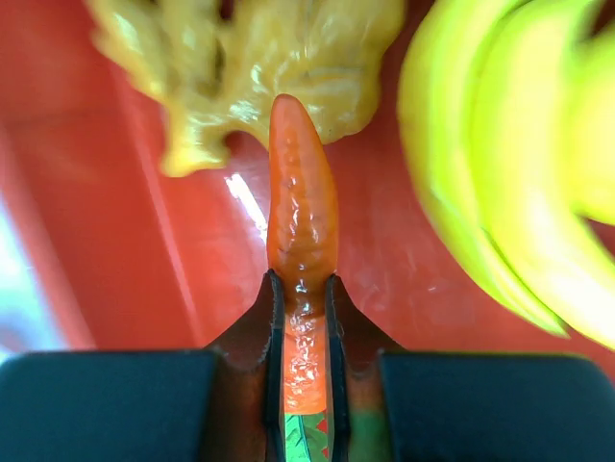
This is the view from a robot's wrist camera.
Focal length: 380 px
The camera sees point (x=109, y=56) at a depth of 16.4 cm.
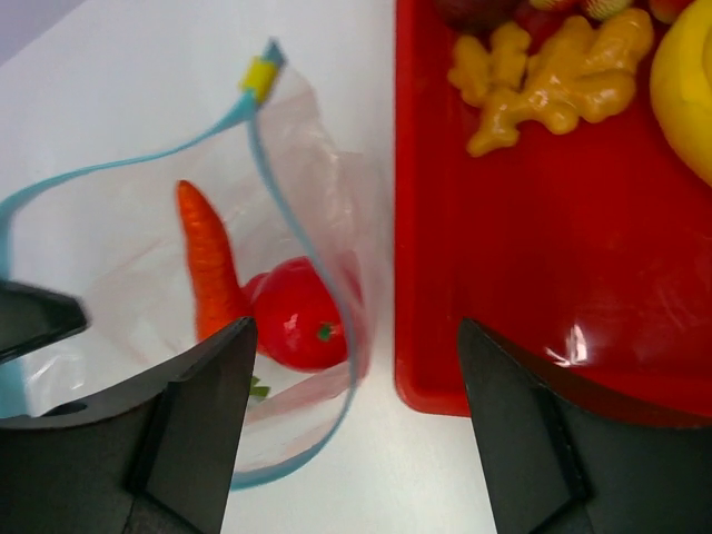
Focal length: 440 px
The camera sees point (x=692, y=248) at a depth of 27.6 cm.
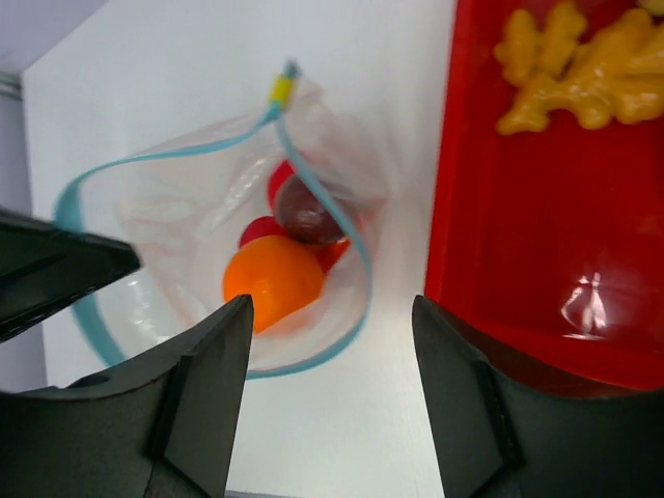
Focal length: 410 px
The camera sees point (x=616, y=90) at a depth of 27.1 cm.
